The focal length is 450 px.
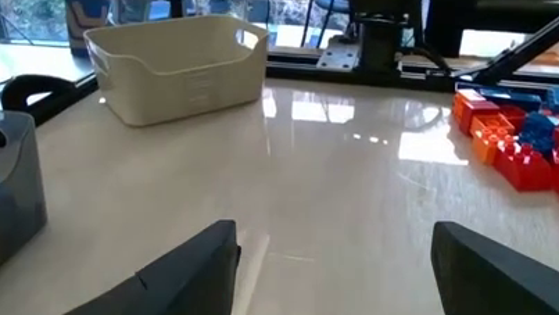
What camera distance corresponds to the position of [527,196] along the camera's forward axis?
1.266 feet

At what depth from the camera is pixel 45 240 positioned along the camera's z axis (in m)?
0.330

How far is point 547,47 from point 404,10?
18.2 centimetres

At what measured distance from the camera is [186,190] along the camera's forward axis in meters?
0.390

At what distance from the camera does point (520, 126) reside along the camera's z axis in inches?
18.21

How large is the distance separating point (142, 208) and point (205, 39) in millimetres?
331

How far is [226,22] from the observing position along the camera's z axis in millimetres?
615

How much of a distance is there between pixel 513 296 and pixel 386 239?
271mm

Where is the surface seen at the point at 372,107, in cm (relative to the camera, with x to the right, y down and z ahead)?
(11.4, -6.1, 55.3)

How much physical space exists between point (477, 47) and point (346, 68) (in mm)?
453

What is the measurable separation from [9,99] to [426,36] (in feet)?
2.519

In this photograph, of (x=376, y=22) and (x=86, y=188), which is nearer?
(x=86, y=188)

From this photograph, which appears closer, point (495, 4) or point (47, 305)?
point (47, 305)

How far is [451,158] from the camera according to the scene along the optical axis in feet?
1.451

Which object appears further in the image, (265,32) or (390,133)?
(265,32)

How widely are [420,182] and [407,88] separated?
23.8 centimetres

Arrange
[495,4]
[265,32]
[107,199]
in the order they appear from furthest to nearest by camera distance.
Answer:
[495,4], [265,32], [107,199]

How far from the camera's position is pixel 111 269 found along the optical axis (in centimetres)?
30.4

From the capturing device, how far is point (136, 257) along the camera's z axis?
31.6cm

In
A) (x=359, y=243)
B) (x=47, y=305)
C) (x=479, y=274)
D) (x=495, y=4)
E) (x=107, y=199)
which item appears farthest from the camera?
(x=495, y=4)

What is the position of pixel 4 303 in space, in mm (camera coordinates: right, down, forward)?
(-171, 91, 277)

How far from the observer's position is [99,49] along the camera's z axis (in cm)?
48.1

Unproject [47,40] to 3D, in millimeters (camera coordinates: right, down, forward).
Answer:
(-1798, -904, 3496)
